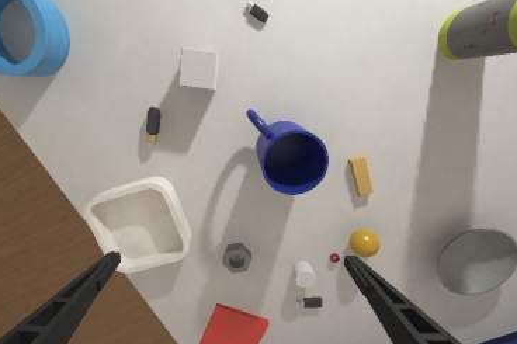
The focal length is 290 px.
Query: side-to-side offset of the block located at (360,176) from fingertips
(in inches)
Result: Right by 6.8 inches
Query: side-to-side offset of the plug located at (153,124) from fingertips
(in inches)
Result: Left by 4.0 inches
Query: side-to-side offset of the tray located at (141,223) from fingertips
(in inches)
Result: Left by 5.4 inches
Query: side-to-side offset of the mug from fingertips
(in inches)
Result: Right by 3.0 inches
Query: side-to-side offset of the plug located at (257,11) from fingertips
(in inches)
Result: Right by 1.1 inches
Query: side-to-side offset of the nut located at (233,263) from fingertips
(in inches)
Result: Right by 0.1 inches
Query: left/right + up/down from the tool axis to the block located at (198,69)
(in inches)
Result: Left by 1.5 inches, up by 3.4 inches
